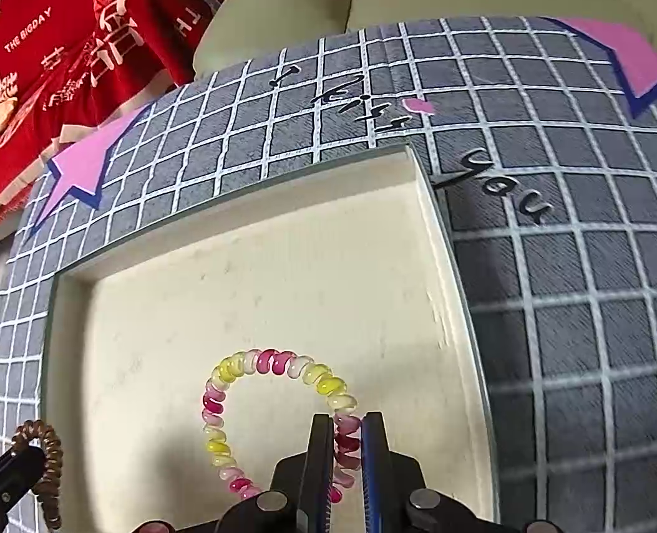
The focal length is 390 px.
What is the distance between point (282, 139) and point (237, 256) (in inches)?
3.96

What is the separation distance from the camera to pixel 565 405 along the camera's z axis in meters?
0.155

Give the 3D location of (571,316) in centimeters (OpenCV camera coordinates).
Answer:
(12.7, 2.2, 17.2)

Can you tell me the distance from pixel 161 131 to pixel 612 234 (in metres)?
0.389

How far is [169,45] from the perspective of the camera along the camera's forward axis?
0.650 metres

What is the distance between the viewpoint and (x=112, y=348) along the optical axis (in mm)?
249

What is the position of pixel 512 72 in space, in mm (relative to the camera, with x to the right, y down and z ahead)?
(141, -161, 254)

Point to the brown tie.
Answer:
(54, 477)

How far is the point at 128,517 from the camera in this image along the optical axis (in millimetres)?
192

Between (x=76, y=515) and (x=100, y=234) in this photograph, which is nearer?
(x=76, y=515)

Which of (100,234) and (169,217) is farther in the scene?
(100,234)

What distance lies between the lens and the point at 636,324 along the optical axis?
159mm

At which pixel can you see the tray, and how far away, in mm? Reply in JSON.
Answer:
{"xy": [254, 204], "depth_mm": 236}

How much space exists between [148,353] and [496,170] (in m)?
0.256

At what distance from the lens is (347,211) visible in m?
0.234

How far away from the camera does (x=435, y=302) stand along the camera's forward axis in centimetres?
19.5

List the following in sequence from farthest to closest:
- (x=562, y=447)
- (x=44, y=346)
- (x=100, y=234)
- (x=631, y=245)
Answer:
(x=100, y=234) > (x=44, y=346) > (x=631, y=245) > (x=562, y=447)

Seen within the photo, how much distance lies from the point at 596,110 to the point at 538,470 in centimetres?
25.4

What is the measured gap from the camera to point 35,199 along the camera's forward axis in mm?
406
